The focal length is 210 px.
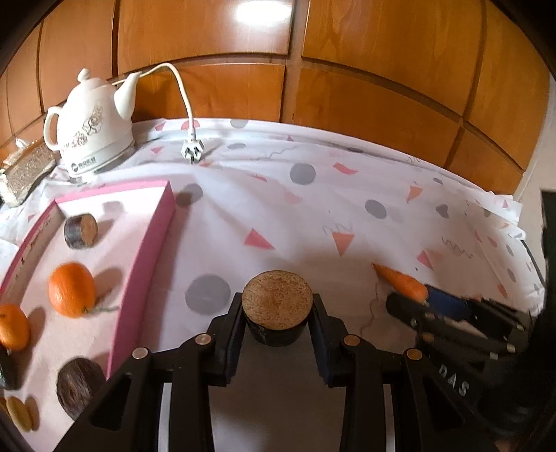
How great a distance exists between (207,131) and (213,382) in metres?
0.375

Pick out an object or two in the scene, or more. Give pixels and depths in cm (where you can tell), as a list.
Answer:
- pink tray [138,278]: 11.5 cm
- dark cut stub [276,306]: 9.9 cm
- tangerines [72,289]

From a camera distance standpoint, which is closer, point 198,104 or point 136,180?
point 136,180

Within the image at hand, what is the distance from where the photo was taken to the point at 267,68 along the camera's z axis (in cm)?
28.1

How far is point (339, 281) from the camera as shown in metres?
0.164

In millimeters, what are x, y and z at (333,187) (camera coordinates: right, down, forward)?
(71, -68, 254)

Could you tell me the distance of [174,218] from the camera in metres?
0.186

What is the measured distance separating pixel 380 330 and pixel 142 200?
0.241 metres

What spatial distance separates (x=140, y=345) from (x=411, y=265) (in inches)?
9.56

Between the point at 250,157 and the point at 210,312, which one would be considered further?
the point at 250,157

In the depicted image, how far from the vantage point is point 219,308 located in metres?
0.133

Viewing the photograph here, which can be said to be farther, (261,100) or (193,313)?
(261,100)

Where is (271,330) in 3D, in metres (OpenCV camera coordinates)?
(-0.002, 0.040, 0.092)

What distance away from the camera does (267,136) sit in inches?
13.38

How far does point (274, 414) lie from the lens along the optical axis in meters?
0.090

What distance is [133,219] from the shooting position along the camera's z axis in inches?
6.99

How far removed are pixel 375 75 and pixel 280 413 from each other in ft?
1.545

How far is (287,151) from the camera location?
0.309 meters
